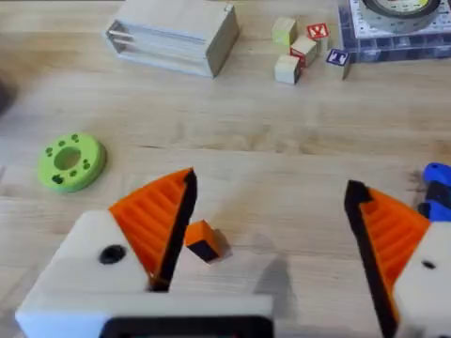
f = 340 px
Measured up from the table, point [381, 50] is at 2.8 cm.
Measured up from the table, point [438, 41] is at 3.1 cm.
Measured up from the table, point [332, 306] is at 0.0 cm.
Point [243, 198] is 0.0 cm above the table.
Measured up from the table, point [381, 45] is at 3.1 cm.
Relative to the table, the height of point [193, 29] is 5.2 cm.
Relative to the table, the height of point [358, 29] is 3.5 cm.
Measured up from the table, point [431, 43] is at 3.1 cm.
